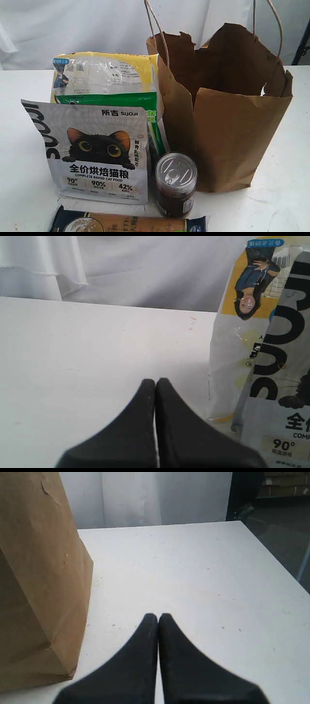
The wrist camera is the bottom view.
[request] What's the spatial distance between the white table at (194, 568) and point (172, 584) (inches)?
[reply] As the crow flies, the white table at (194, 568) to point (172, 584) is 2.8 in.
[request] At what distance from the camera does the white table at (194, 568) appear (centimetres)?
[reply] The distance from the camera to the white table at (194, 568) is 48.3 cm.
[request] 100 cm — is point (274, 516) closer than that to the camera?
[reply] Nope
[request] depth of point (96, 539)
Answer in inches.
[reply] Point (96, 539) appears at a camera distance of 24.1 in.
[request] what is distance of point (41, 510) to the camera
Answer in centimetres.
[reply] The camera sees point (41, 510) at a depth of 24.6 cm.
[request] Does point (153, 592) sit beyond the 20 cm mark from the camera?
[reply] Yep
